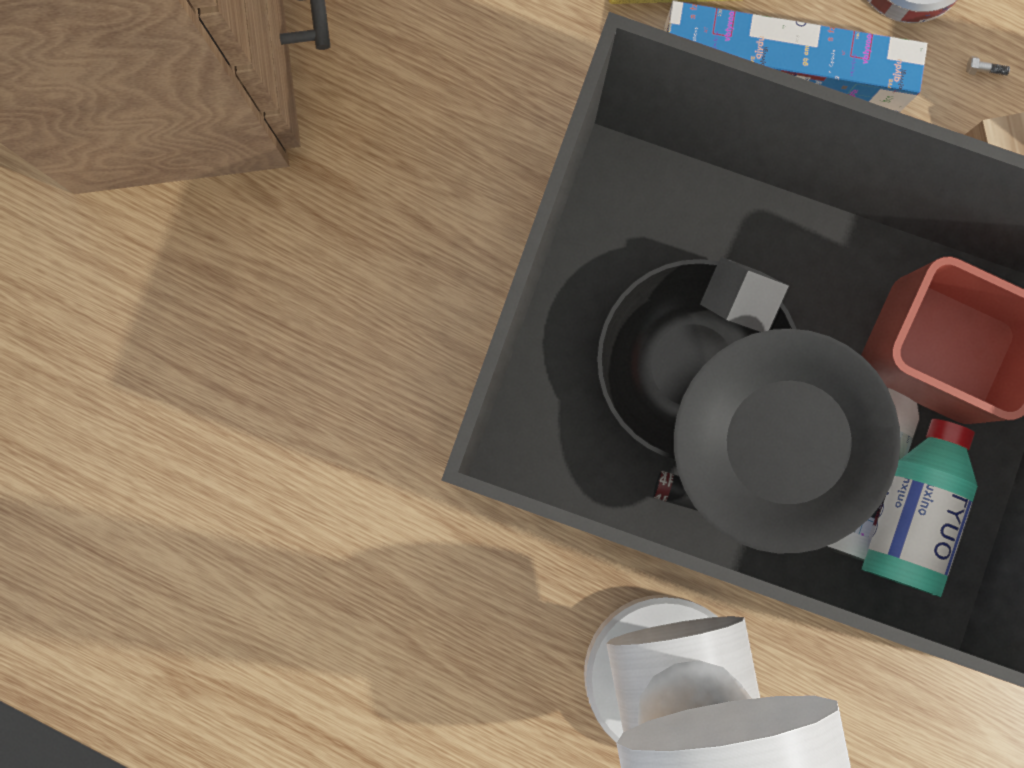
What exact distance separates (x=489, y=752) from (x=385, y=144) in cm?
46.2

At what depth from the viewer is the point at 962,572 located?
1026 millimetres

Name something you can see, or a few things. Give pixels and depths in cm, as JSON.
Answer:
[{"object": "bin", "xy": [953, 342], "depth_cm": 99.2}, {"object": "plate", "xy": [787, 441], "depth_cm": 93.9}]

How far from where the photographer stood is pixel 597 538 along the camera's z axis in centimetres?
103.0

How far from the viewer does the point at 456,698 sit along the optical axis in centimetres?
102.1

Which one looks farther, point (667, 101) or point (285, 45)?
point (285, 45)

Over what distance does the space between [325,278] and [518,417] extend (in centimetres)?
18.0

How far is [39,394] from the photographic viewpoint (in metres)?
1.04

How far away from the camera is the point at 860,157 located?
914 millimetres

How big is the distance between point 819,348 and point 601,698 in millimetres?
292

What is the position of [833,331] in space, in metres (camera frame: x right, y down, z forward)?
(0.242, -0.039, 1.040)

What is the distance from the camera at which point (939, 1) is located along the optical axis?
1.03m

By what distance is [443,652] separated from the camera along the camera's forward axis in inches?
40.29

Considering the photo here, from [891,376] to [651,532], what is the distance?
21.1cm

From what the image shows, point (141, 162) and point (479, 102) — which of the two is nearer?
point (141, 162)

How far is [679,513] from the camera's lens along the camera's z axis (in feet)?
3.38

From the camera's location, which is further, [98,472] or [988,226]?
[98,472]

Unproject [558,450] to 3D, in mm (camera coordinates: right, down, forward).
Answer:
(35, 50, 1032)
